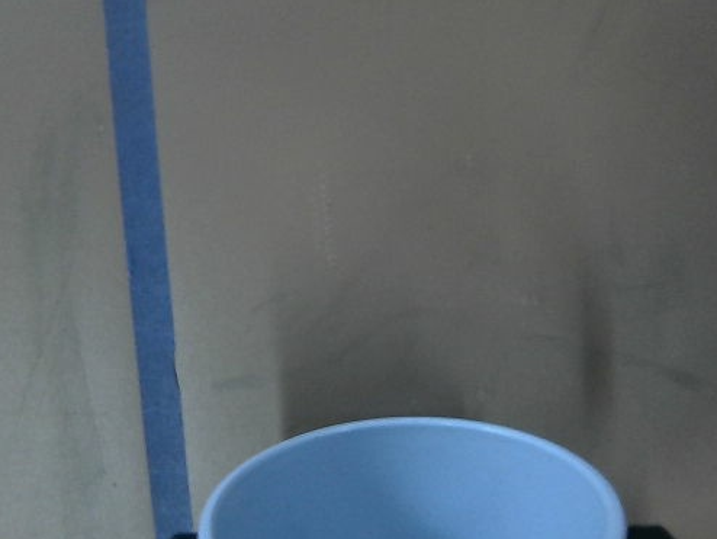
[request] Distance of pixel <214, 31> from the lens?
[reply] approx. 16.3 centimetres
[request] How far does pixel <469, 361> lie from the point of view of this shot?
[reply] approx. 16.7 centimetres
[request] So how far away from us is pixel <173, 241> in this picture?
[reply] approx. 16.7 centimetres
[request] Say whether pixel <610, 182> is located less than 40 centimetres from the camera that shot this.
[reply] yes
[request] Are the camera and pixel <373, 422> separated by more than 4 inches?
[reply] yes
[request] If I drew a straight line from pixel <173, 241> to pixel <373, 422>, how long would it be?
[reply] approx. 6.6 centimetres
